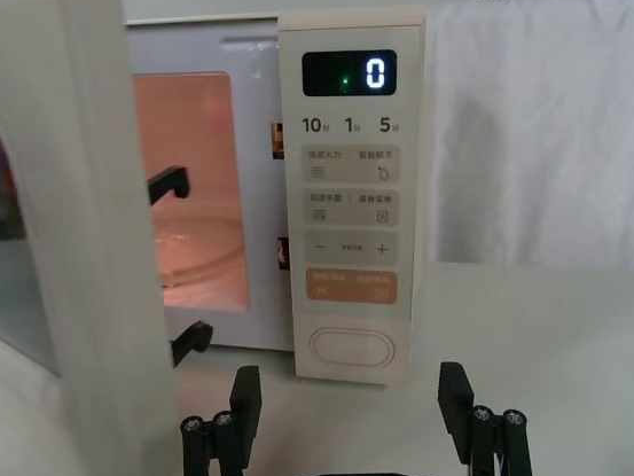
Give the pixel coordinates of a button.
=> <352, 348>
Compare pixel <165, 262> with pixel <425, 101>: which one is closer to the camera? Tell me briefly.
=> Should be pixel <425, 101>.
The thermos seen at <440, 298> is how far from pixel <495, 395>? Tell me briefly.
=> I can't tell, because I don't see any thermos.
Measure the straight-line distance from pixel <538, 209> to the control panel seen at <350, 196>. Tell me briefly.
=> 42 centimeters
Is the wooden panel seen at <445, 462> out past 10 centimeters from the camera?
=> I can't spot any wooden panel.
